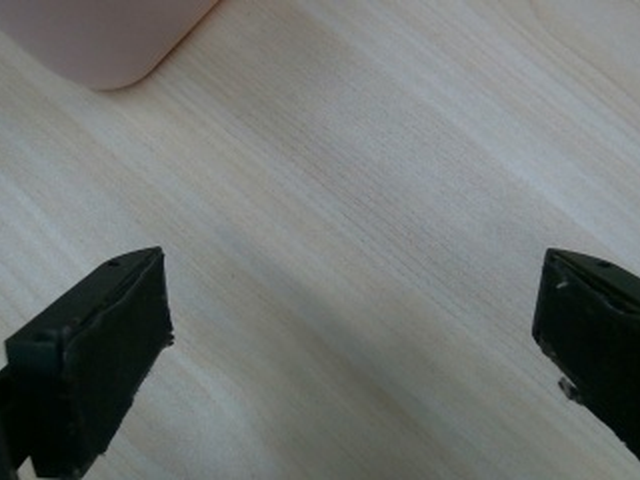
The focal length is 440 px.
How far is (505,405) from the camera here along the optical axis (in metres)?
0.131

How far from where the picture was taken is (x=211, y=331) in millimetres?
134

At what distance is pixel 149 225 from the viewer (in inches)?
5.48

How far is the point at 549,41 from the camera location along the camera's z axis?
15.0 cm

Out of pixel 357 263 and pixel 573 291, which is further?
pixel 357 263

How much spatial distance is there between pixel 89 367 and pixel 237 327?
7.2 cm

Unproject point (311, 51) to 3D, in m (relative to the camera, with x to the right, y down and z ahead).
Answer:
(-0.003, -0.065, 0.149)

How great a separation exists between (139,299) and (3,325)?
0.087 metres

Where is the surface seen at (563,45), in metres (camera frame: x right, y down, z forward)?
(0.083, -0.067, 0.149)

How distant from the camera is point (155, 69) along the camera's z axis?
0.147 meters

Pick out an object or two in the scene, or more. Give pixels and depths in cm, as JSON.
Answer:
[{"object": "wooden table", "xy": [371, 169], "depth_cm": 14.2}, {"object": "box", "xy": [99, 41], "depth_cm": 12.2}]

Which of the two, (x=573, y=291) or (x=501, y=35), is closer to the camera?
(x=573, y=291)

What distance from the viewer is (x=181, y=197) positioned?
0.141 metres

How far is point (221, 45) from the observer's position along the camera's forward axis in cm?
14.9

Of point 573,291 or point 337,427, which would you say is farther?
point 337,427

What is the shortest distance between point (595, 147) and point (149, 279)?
143 mm

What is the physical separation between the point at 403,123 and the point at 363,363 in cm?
7.9

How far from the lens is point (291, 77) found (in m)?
0.147
